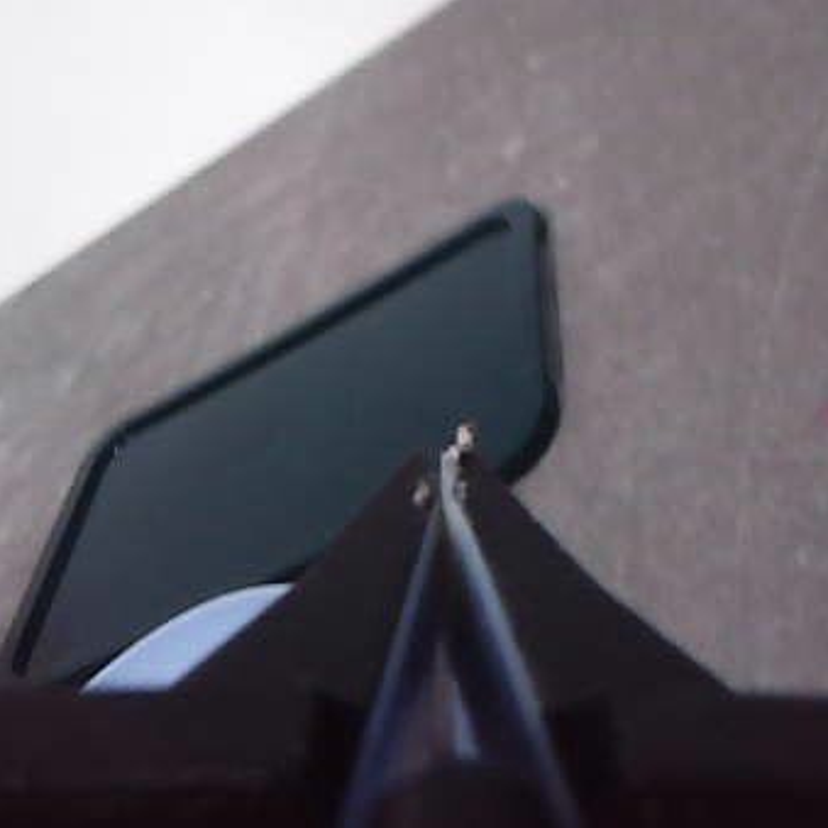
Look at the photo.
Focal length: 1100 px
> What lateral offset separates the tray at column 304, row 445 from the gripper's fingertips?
2.2 inches to the left to line up with the tray at column 304, row 445.
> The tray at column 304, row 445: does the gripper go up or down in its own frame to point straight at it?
In the tool frame, pointing straight at the tray at column 304, row 445 requires the gripper to move down.
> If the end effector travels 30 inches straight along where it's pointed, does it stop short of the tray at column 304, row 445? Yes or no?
No
